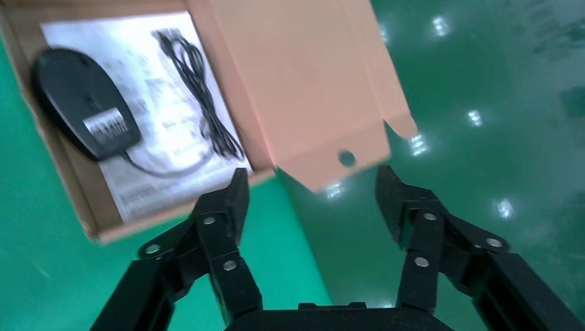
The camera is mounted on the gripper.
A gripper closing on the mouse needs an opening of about 6.1cm.
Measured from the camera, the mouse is 26.3cm away.
